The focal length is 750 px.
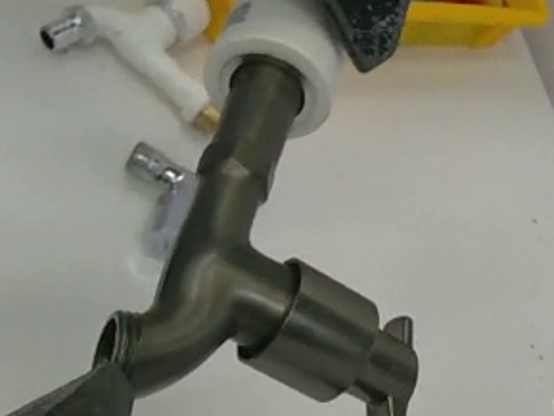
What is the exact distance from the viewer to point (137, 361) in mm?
157

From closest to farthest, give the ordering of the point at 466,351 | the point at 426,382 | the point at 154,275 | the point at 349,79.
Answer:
the point at 154,275
the point at 426,382
the point at 466,351
the point at 349,79

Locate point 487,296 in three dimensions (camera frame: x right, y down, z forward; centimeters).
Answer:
(16.7, 7.0, 57.8)

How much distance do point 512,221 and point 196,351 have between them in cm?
52.6

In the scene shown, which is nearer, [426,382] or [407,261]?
[426,382]

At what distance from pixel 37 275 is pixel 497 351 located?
1.106 ft

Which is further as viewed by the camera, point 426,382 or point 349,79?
point 349,79

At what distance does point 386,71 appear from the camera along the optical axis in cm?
64.2

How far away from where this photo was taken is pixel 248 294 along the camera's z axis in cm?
17.2

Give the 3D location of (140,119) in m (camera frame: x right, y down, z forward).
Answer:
(-0.083, -0.053, 0.486)

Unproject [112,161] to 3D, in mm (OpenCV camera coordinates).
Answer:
(-96, -26, 460)

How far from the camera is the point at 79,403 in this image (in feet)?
0.416

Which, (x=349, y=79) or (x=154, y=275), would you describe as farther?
(x=349, y=79)

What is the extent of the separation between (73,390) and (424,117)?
0.549 meters

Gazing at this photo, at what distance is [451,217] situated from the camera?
23.61 inches

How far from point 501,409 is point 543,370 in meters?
0.067

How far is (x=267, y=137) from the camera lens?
0.199 metres

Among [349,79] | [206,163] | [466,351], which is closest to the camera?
[206,163]

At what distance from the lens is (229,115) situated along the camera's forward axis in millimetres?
203

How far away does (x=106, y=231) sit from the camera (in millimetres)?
436

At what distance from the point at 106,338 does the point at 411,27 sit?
0.527 metres

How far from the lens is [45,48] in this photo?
474 mm

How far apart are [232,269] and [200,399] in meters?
0.260
